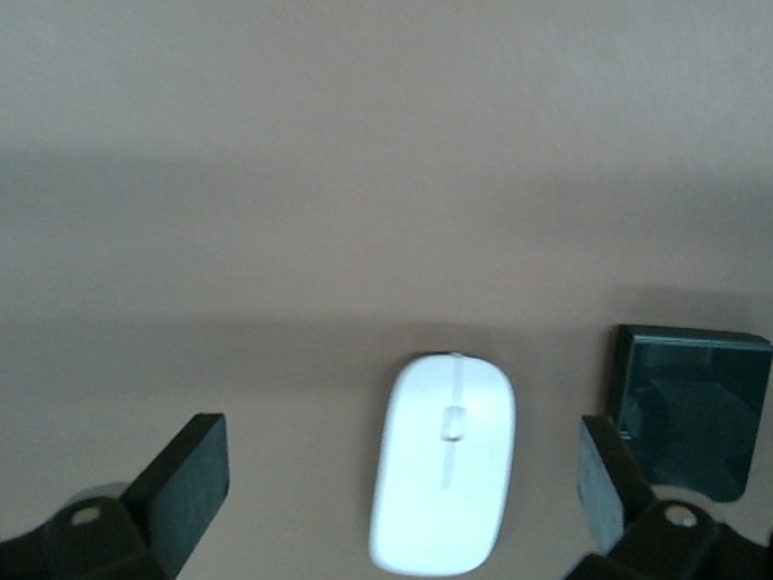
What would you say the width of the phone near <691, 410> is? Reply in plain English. Probably around 6.9 centimetres.
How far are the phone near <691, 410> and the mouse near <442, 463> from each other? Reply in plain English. Somewhere around 11.3 centimetres.
